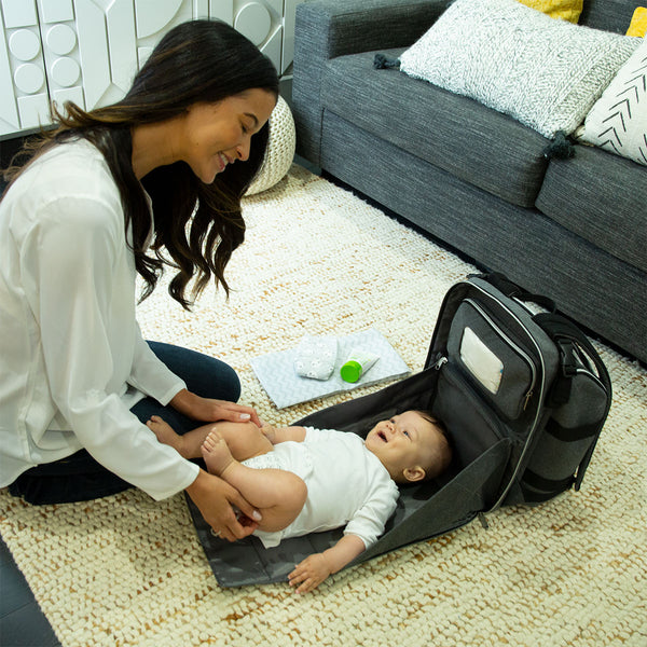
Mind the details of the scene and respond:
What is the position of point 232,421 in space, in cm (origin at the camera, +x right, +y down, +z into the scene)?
(-18, 19, 134)

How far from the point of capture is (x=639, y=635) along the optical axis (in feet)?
3.93

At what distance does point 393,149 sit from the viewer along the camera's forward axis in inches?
87.6

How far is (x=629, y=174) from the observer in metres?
1.71

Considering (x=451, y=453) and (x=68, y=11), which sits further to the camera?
(x=68, y=11)

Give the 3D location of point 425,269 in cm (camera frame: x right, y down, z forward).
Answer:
(32, -17, 213)

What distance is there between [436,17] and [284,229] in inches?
38.5

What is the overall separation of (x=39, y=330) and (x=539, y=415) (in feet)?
2.79

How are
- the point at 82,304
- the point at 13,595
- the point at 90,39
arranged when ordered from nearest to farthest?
the point at 82,304 < the point at 13,595 < the point at 90,39

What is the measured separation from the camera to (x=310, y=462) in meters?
1.28

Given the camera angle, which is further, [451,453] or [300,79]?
[300,79]

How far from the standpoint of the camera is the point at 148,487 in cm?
108

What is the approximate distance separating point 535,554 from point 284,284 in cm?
102

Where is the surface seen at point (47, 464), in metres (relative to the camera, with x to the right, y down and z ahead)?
(-0.48, 0.25, 1.20)

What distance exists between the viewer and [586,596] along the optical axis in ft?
4.12

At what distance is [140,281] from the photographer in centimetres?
197

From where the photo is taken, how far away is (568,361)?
1.20m

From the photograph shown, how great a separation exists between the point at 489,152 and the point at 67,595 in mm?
1503

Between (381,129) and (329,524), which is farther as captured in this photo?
(381,129)

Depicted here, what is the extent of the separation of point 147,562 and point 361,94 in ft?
5.22

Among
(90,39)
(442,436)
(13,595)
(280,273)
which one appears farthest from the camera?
(90,39)

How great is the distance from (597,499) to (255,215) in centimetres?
139

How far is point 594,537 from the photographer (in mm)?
1369
